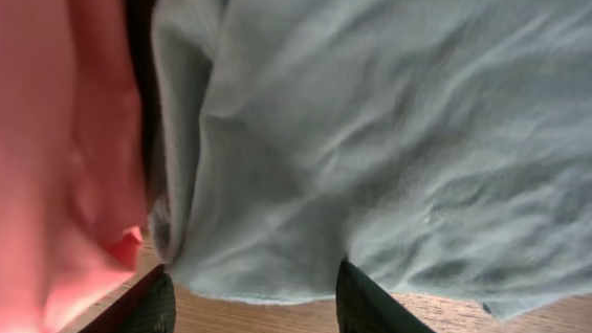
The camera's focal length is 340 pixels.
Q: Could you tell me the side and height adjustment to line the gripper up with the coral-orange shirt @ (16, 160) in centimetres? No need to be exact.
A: Move the gripper 5 centimeters to the left and 4 centimeters up.
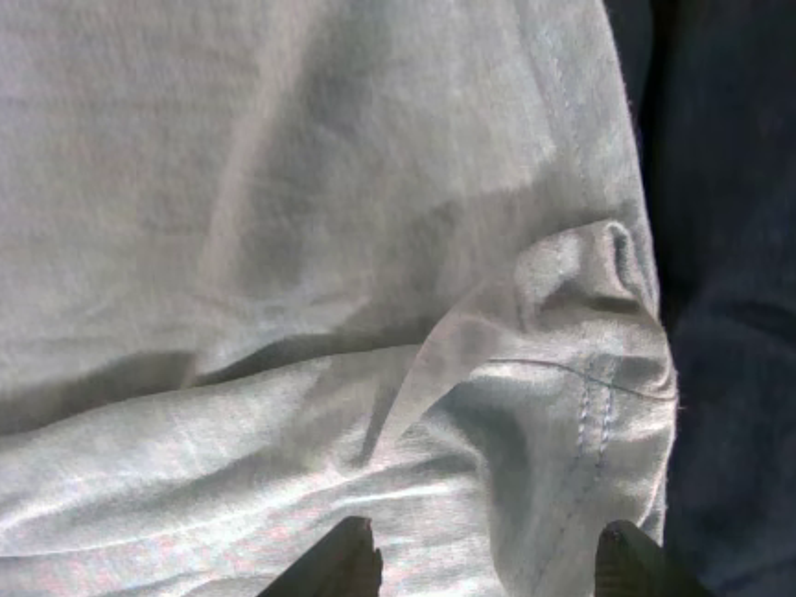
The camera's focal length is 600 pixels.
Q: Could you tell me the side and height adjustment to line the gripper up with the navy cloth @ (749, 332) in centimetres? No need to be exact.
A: Move the gripper 5 centimeters to the right and 2 centimeters up.
